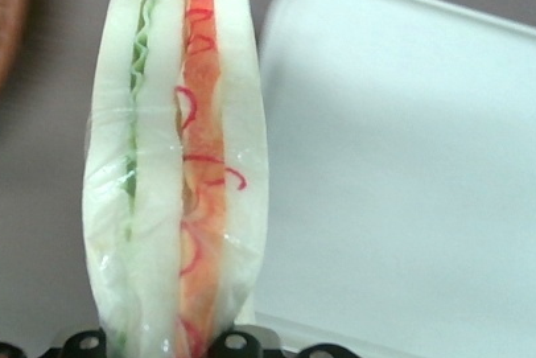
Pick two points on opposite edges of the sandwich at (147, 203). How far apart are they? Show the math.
Physical span ≈ 4.7 cm
Edges: (82, 203), (267, 203)
Apparent span = 267 - 82 = 185 px
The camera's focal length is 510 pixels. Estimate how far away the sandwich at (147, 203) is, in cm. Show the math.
Depth = focal length * physical span / apparent span = 510 * 4.7 / 185 = 13.0 cm
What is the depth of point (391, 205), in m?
0.34
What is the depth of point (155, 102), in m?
0.14
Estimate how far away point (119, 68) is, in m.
0.15
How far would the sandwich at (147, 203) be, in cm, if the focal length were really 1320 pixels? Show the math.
Depth = focal length * physical span / apparent span = 1320 * 4.7 / 185 = 33.5 cm
